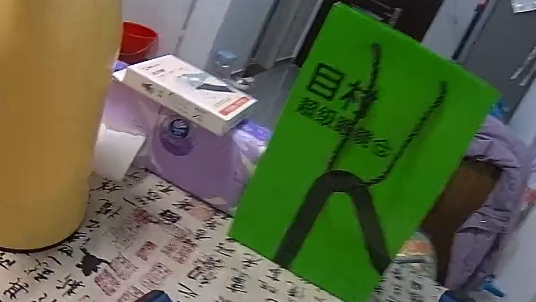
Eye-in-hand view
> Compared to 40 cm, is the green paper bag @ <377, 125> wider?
No.
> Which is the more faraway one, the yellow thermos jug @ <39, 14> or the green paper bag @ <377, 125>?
That would be the green paper bag.
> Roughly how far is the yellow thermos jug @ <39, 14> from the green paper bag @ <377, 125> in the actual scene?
~30 cm
